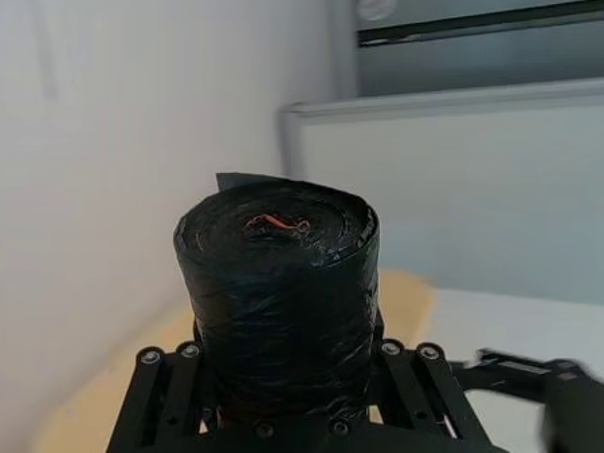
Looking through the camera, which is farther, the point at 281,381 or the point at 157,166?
the point at 157,166

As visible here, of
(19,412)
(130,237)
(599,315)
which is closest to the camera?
(19,412)

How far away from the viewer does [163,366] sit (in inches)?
6.04

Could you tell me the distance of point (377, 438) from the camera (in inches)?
4.78

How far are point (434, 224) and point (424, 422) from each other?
0.700m

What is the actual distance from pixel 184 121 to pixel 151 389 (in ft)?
1.609

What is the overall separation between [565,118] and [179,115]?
502 mm

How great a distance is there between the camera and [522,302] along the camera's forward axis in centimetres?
74.0

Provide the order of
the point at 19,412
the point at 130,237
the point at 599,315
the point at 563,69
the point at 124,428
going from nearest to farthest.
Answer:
the point at 124,428
the point at 19,412
the point at 130,237
the point at 599,315
the point at 563,69

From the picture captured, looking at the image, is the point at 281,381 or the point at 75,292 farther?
the point at 75,292

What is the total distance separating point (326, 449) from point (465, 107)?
70.7 cm

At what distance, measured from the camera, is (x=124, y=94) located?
51.9cm

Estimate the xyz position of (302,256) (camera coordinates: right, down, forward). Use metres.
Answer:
(0.000, 0.007, 0.128)

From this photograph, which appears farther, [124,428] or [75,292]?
[75,292]

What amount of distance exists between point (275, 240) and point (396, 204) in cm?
71.1

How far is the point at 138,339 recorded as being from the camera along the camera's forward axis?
0.559 metres

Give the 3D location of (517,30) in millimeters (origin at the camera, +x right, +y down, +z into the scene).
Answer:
(341, -311, 871)

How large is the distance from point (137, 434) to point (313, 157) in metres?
0.739

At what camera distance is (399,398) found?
0.483 ft

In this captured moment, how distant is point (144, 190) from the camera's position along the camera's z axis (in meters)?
0.553

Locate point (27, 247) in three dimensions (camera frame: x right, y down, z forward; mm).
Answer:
(-231, 17, 434)

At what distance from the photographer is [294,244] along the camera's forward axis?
133mm

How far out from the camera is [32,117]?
43.2cm
